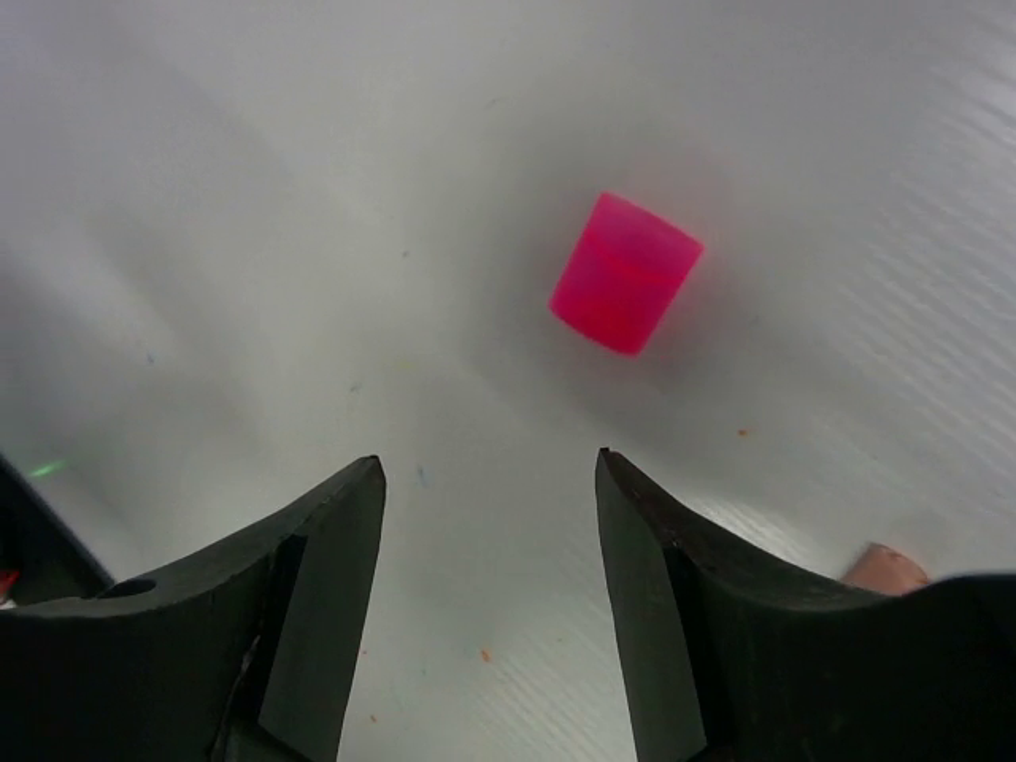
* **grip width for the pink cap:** 2.6 cm.
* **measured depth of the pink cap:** 14.5 cm.
